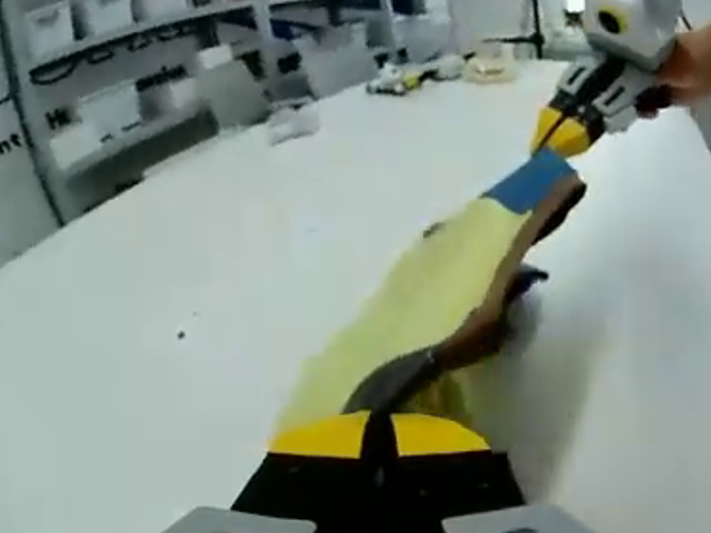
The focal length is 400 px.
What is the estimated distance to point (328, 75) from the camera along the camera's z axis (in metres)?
1.43

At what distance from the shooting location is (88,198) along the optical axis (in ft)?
6.75

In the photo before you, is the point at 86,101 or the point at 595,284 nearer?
the point at 595,284

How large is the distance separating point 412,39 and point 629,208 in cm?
390.0

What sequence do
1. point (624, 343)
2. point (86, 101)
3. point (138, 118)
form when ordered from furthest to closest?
point (138, 118), point (86, 101), point (624, 343)

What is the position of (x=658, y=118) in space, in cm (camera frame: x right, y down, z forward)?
(78.7, -36.2, 77.8)

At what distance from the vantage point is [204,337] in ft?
1.33

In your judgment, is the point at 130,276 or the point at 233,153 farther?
the point at 233,153

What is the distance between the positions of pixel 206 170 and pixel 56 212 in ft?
6.08

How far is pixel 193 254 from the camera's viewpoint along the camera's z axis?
1.824 feet

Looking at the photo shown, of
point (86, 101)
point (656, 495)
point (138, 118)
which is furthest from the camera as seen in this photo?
point (138, 118)

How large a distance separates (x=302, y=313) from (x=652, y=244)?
431 millimetres

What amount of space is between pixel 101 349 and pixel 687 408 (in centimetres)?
59.0

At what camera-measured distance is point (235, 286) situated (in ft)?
1.56

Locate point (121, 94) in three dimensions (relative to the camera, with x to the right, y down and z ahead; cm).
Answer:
(-131.1, -92.1, 182.0)

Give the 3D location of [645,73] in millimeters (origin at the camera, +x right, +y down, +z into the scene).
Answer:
(248, -158, 250)

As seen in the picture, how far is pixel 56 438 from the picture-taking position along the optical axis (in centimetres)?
29.6

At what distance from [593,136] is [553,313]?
173 mm

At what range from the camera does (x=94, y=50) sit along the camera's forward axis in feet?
6.10

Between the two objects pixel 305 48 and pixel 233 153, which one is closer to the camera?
pixel 233 153

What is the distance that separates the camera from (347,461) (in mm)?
85

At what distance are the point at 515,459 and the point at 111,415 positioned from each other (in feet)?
1.16

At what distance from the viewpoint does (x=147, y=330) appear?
426 mm
